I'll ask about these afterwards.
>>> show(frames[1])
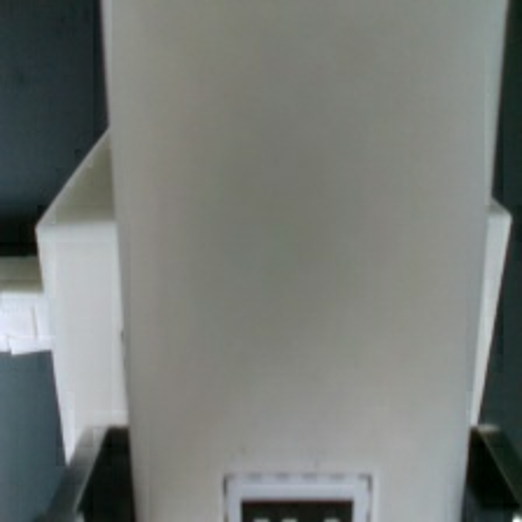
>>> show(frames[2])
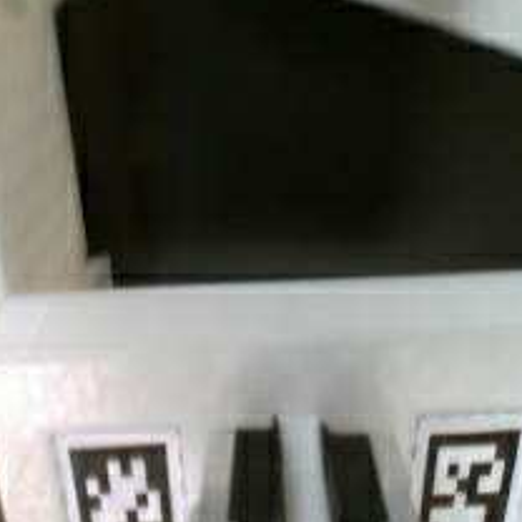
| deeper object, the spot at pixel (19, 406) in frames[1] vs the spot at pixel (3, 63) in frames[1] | the spot at pixel (19, 406) in frames[1] |
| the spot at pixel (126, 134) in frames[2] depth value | 0.140 meters |
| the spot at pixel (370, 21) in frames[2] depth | 0.130 meters |
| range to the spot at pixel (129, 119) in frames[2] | 0.139 meters |
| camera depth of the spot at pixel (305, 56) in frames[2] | 0.133 meters |
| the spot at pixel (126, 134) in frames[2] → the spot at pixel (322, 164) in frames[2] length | 0.069 meters |
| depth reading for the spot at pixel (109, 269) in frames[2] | 0.152 meters |
